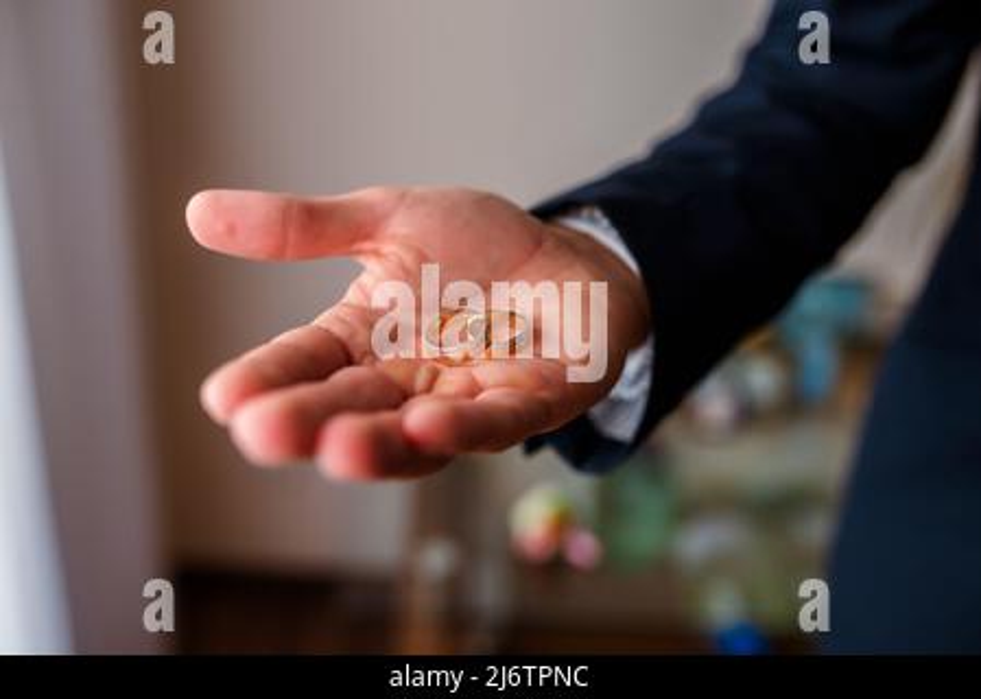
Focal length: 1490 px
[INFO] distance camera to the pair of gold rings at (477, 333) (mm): 550
